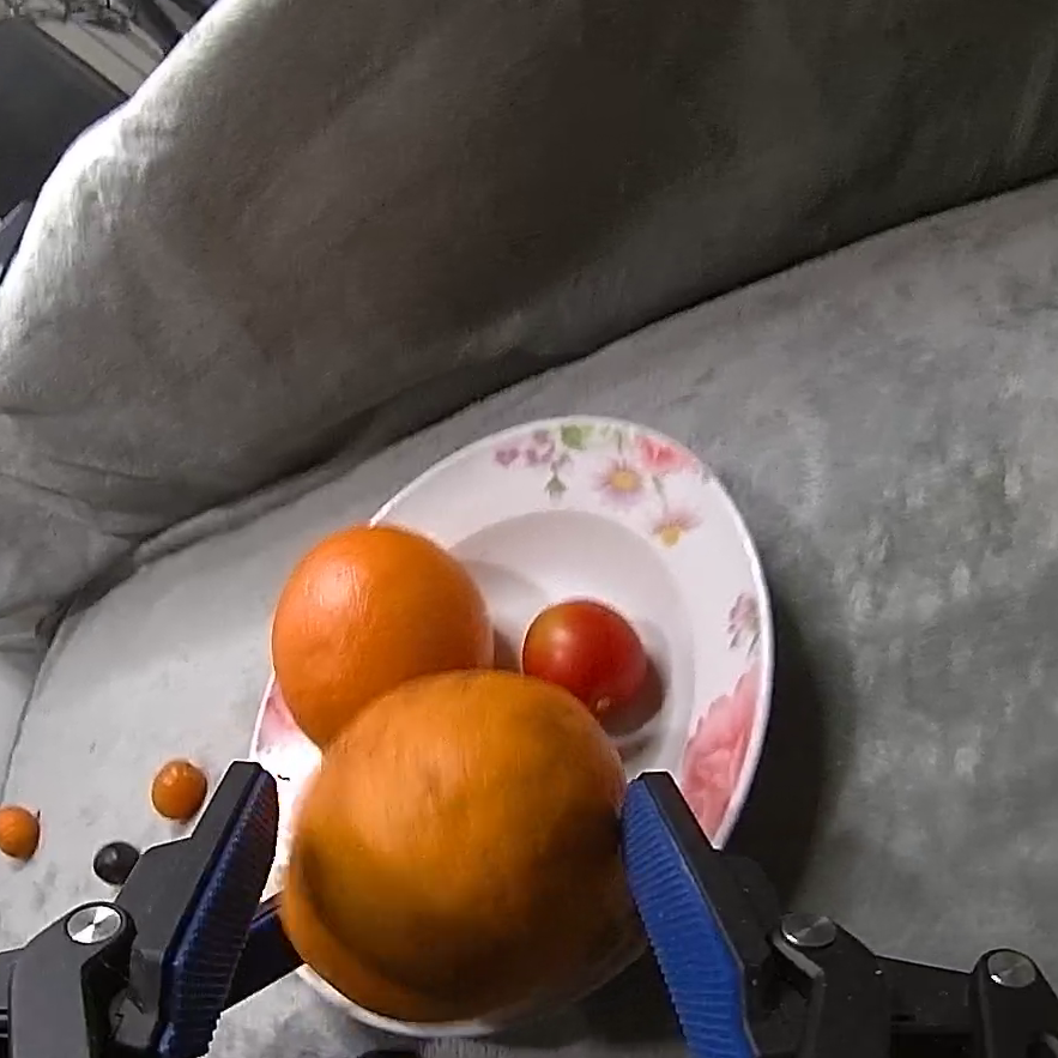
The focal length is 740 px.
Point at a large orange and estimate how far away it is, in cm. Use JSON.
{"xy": [378, 609], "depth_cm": 19.2}
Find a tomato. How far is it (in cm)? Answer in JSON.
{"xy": [578, 646], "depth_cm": 17.8}
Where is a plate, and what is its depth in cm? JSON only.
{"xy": [551, 511], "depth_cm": 22.5}
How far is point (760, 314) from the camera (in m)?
0.222
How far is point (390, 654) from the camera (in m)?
0.188
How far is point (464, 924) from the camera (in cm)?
10.6
